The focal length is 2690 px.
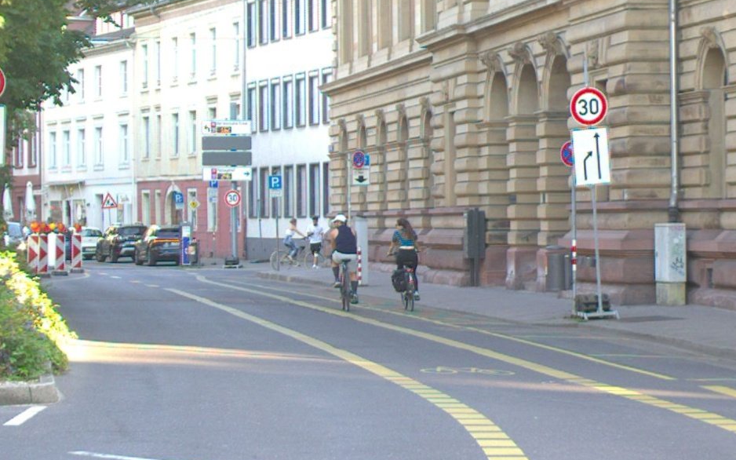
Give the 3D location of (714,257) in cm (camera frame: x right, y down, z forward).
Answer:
(581, 47, 4506)

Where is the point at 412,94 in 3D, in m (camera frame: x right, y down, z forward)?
(1.23, -3.76, 75.02)

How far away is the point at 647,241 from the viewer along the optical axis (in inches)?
1799

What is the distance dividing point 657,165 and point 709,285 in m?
2.40

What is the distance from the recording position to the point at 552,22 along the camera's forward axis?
179 ft

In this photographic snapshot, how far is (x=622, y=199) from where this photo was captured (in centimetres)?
4847

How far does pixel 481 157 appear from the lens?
60.8 meters

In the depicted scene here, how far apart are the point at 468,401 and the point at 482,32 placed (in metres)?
36.7

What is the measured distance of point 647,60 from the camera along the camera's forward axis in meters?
46.2

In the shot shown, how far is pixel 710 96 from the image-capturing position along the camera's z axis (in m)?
45.6

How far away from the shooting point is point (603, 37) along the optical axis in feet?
162

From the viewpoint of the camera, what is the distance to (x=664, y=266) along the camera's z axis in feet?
150

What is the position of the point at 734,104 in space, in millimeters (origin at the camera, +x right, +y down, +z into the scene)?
(6121, -2094, 44864)

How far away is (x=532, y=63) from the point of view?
5655 centimetres
